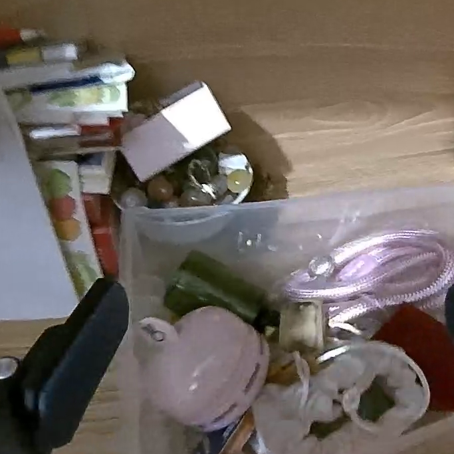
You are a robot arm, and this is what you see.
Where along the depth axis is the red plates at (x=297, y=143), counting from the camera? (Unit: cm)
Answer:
This photo doesn't show any red plates.
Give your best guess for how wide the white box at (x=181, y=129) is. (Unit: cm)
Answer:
3.5 cm
